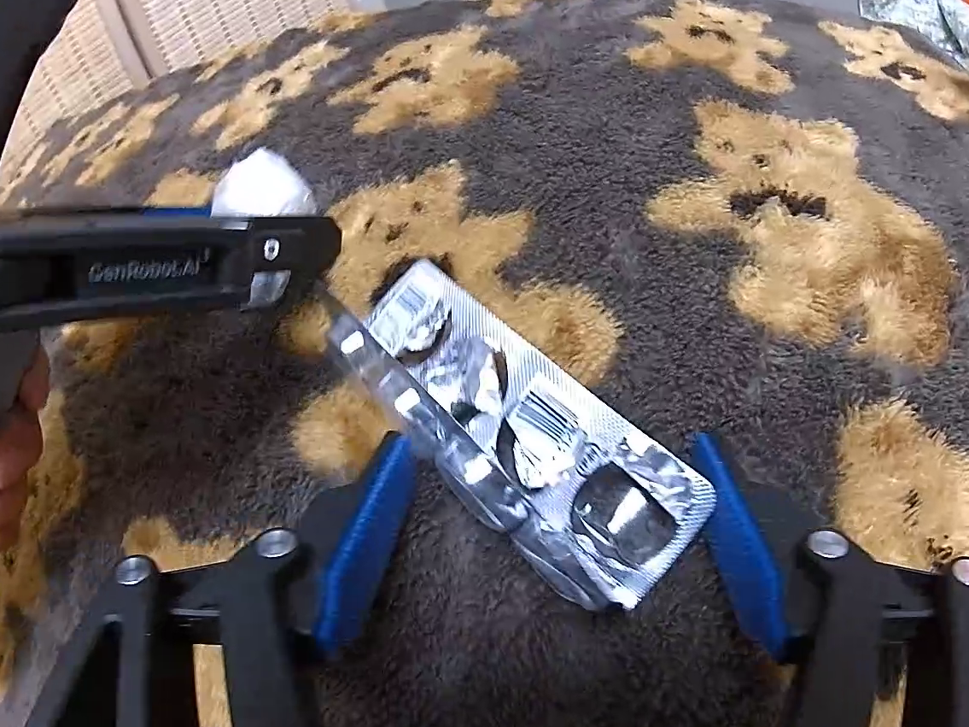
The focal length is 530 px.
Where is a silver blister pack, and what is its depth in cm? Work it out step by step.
Pixel: (545, 464)
Edges: (458, 496), (559, 368)
Size in pixels = sqrt((559 - 458)^2 + (496 - 368)^2) = 163 px
Physical size ≈ 3.8 cm
Distance from the camera = focal length * physical size / size in pixels = 530 * 3.8 / 163 = 12.4 cm
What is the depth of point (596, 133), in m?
0.205
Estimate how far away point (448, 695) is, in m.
0.087
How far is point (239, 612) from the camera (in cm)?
5.6
